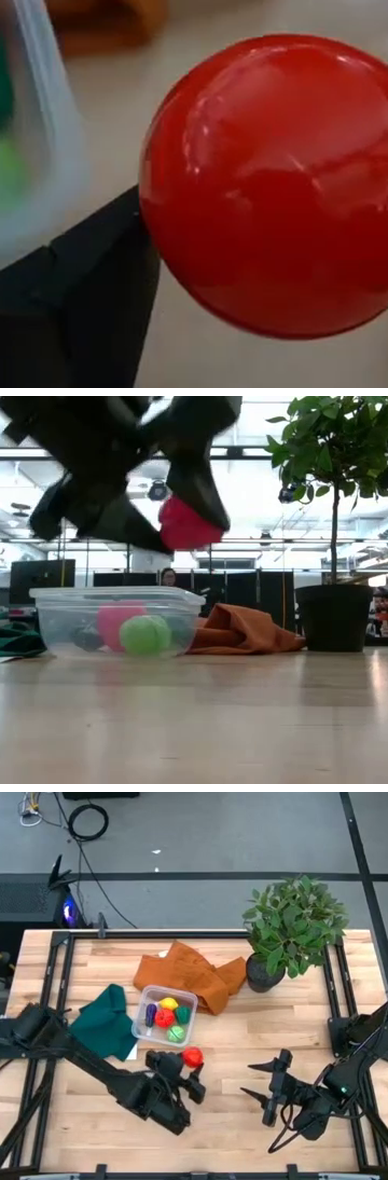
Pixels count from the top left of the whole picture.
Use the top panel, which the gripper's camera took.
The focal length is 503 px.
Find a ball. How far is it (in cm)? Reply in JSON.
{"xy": [288, 183], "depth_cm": 6.9}
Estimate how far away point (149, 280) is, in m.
0.09
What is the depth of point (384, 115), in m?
0.07
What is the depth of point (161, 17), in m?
0.29
